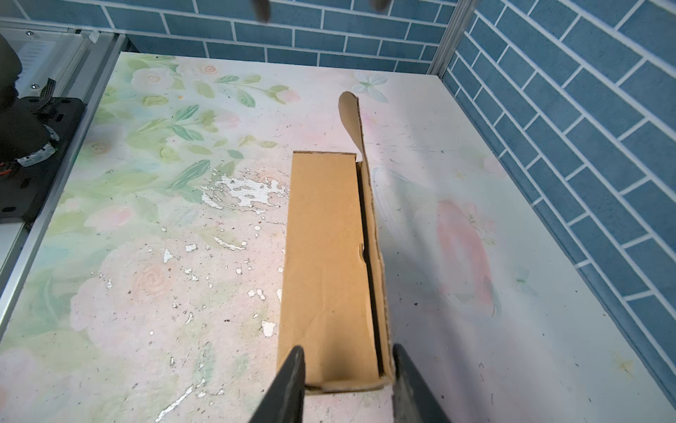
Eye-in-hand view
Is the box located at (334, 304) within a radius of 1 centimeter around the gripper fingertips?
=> No
